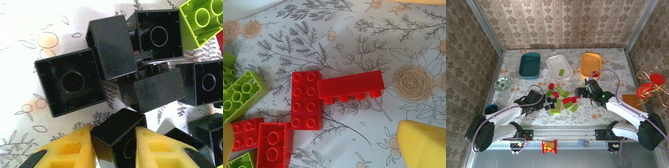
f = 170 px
Measured left/right from the fingertips, the red bricks at (306, 99) sit 7 millimetres to the left.
Ignoring sideways offset, the red bricks at (306, 99) are ahead of the fingertips along the gripper's axis by 82 millimetres.
